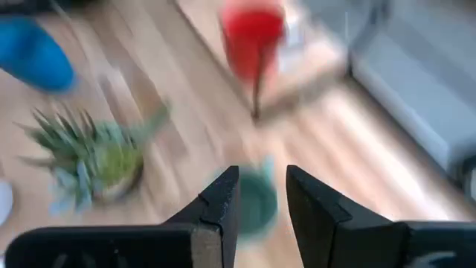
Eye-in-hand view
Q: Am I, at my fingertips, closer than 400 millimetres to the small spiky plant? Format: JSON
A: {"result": true}
